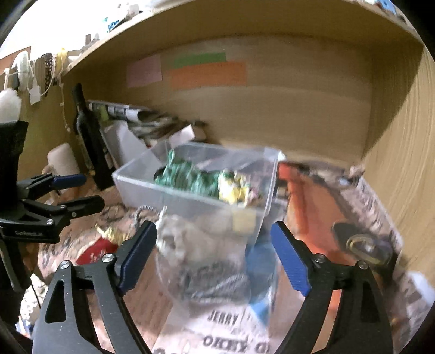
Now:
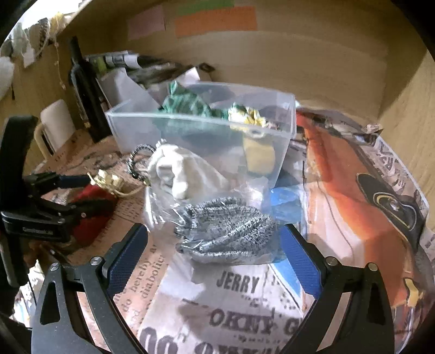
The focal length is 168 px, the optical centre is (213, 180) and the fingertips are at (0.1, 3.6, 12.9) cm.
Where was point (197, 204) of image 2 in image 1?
[192, 268]
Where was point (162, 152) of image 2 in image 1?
[165, 222]
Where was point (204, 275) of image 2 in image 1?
[198, 313]
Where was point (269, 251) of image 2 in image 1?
[245, 297]
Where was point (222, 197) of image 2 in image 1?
[211, 262]
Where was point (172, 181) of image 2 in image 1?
[173, 247]
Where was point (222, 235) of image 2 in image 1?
[211, 288]
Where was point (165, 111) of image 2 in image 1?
[165, 180]
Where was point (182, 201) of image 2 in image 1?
[181, 265]
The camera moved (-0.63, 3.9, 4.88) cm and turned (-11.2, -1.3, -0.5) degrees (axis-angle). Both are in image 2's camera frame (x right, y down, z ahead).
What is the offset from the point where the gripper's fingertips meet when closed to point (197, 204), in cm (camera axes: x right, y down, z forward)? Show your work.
Same point in image 1: (192, 268)
Lens distortion: too large to triangulate
Depth ≈ 11.3 cm
Right of the camera = (x − centre x) × depth ÷ focal length = (197 − 213) × 11.3 ÷ 168 = -1.1 cm
Down from the camera = (y − centre y) × depth ÷ focal length = (204 − 180) × 11.3 ÷ 168 = 1.6 cm
Offset = (right, down, depth) − fingertips = (-1.1, 1.6, 11.3) − (0.1, 3.6, 12.9) = (-1.2, -2.0, -1.6) cm
If I closed now, would that point be between the fingertips? no
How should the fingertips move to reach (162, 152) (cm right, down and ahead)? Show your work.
Same point in image 1: (165, 222)
Lens distortion: too large to triangulate
Depth ≈ 15.2 cm
Right of the camera ≈ -4.7 cm
Down from the camera ≈ -2.7 cm
Offset = (right, down, depth) − fingertips = (-4.7, -2.7, 15.2) − (0.1, 3.6, 12.9) = (-4.8, -6.3, 2.3) cm
If I closed now, would that point be between the fingertips? no
